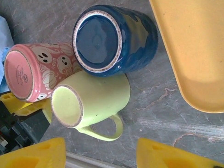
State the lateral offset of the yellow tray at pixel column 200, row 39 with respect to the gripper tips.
12.0cm to the right.

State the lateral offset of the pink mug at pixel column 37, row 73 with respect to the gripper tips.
8.3cm to the left.

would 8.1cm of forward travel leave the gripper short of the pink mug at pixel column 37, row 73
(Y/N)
Y.

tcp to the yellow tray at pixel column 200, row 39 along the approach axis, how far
Around 14.7cm.

